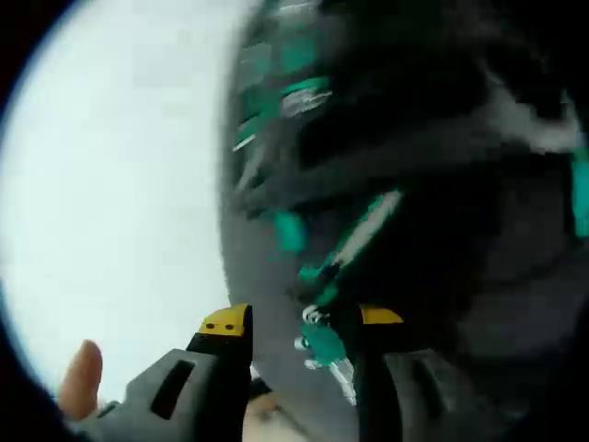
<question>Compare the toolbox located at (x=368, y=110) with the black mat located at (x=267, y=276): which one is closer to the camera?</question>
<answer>toolbox</answer>
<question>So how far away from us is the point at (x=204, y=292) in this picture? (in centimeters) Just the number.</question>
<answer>42.5</answer>
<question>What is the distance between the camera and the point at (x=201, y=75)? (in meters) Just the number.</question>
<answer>0.437</answer>
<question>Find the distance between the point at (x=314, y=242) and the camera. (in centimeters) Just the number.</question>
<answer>17.1</answer>
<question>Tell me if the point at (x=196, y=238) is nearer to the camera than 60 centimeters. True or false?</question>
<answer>true</answer>
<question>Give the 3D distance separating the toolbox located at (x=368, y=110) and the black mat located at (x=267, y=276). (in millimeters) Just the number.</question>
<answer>232</answer>
